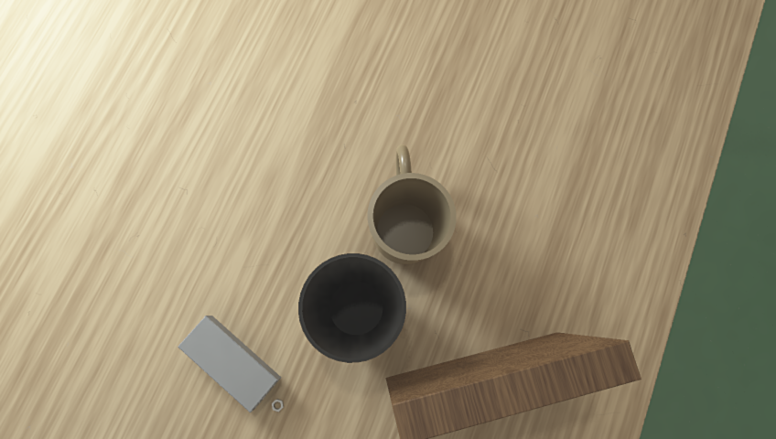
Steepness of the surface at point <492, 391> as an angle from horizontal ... 0 degrees
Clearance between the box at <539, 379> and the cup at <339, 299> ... 30 mm
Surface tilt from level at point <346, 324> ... 0 degrees
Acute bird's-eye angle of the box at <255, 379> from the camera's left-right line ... 40 degrees
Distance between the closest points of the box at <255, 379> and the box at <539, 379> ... 97 mm
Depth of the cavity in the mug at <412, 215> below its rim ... 80 mm
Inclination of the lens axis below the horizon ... 79 degrees
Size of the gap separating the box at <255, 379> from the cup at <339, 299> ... 63 mm
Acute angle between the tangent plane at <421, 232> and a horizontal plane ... 0 degrees
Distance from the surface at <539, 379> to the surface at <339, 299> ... 202 mm
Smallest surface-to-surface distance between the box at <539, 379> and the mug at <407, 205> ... 93 mm
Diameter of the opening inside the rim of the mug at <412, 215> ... 65 mm
